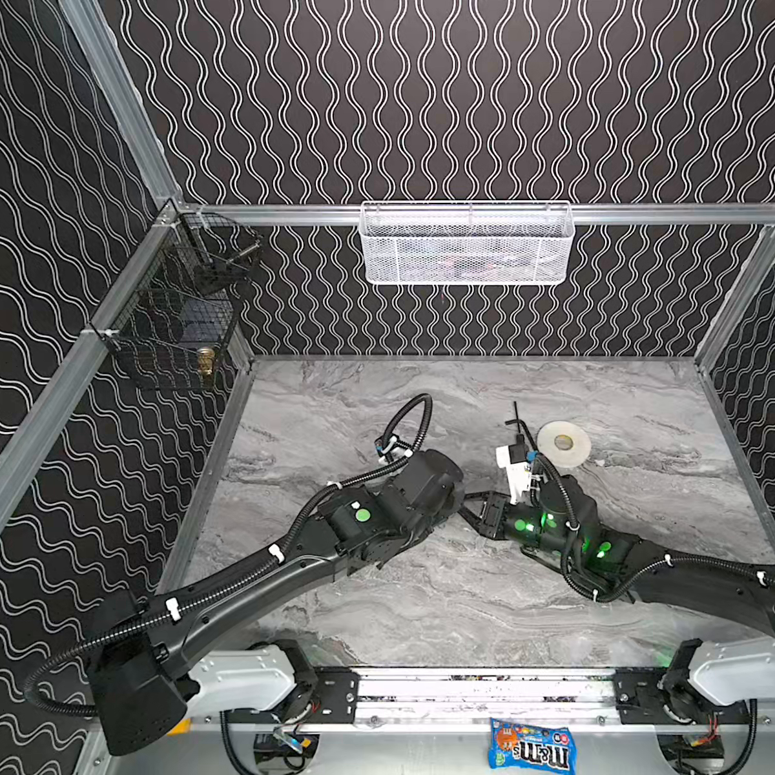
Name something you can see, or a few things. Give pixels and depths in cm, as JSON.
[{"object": "blue candy bag", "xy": [511, 744], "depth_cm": 70.0}, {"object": "brass padlock in basket", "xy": [206, 354], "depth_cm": 82.4}, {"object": "black wire basket", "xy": [172, 323], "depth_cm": 95.1}]
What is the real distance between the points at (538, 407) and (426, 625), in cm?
54.2
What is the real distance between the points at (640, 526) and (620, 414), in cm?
28.2
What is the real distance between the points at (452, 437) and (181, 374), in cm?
57.5
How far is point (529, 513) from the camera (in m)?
0.691
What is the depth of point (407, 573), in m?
0.889
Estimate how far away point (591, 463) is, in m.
1.033
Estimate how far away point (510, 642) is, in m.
0.812
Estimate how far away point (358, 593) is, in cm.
86.4
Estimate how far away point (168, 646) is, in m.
0.406
